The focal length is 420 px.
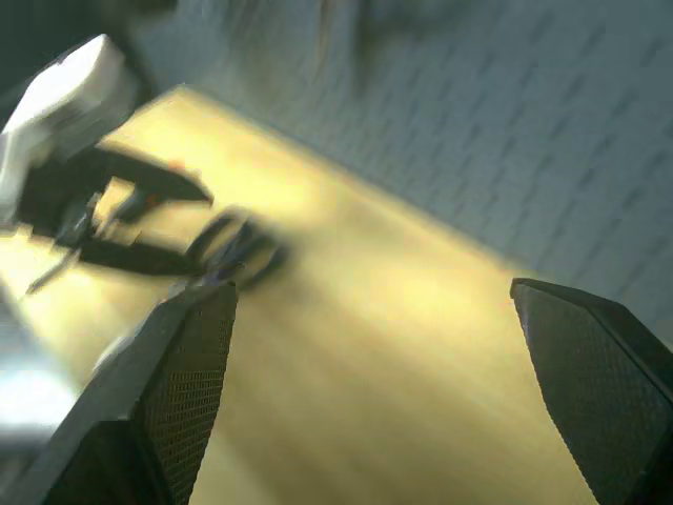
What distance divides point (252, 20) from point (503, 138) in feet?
0.864

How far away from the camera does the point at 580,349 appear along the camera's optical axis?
0.253 feet

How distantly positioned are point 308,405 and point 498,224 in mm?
209

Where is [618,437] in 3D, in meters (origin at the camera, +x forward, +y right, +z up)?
(0.067, 0.047, -0.030)

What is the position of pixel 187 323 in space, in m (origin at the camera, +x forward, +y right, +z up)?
(0.074, -0.026, -0.013)

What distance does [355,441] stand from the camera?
273mm

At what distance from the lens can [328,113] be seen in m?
0.410

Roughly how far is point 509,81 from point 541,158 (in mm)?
55

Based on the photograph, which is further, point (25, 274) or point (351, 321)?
point (25, 274)

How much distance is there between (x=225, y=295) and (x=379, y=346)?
0.229 m

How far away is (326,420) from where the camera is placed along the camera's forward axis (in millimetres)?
283

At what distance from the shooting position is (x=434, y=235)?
356mm

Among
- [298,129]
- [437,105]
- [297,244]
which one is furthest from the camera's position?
[298,129]

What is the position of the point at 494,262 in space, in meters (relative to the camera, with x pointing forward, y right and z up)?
(0.330, 0.131, -0.008)

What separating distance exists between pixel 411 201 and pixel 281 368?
188 mm

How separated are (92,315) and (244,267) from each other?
0.138 meters

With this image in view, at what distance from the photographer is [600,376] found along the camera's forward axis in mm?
72

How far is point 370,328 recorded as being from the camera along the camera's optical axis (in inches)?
12.52

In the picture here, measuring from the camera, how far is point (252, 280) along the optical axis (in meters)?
0.355

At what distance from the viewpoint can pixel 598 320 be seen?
0.237 ft

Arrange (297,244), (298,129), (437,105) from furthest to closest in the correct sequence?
(298,129)
(297,244)
(437,105)

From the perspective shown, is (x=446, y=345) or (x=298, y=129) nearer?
(x=446, y=345)

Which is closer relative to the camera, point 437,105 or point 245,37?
point 437,105
